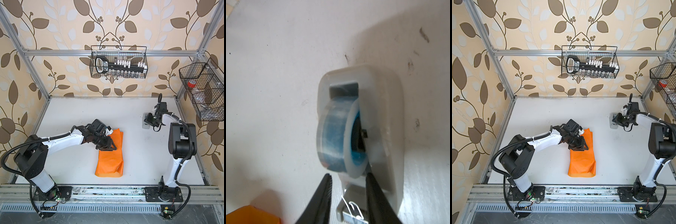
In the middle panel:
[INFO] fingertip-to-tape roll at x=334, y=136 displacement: 7 mm left; 44 mm up; 6 mm back
